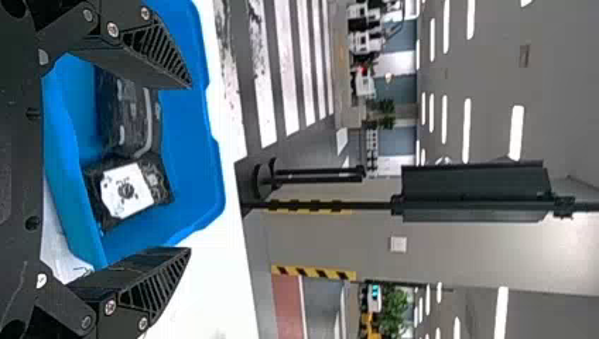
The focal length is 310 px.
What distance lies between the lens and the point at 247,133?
8.205 feet

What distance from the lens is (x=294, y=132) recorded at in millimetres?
3791

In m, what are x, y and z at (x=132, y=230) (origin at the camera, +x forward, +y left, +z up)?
(0.387, 0.214, -0.080)

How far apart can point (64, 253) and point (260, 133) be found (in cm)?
247.1

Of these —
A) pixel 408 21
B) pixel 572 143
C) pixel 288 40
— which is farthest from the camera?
pixel 408 21

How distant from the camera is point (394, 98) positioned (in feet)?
40.564

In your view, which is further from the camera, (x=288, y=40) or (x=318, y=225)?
(x=288, y=40)

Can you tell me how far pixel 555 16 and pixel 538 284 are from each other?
8.472 ft

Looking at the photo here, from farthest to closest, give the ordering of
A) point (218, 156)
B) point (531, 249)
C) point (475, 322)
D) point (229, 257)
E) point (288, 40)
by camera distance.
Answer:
point (475, 322) > point (288, 40) > point (531, 249) > point (229, 257) > point (218, 156)

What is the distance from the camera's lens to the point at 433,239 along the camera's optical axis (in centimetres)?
242.0

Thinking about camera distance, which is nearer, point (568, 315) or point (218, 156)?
point (218, 156)

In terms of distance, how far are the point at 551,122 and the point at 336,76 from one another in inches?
179.83

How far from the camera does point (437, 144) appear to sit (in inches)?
346.53

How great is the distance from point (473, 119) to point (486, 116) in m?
0.684

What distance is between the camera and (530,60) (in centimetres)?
346.5

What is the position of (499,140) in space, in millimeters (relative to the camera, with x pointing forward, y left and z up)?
(4388, -2885, 403)

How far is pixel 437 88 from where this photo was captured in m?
8.711

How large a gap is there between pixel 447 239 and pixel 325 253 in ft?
3.274

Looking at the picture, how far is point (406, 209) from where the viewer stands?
5.443 ft

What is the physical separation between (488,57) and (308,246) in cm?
435.6

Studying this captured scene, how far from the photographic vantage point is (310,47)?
4487 millimetres

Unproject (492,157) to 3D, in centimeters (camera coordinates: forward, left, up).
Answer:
(466.2, -295.4, 16.7)
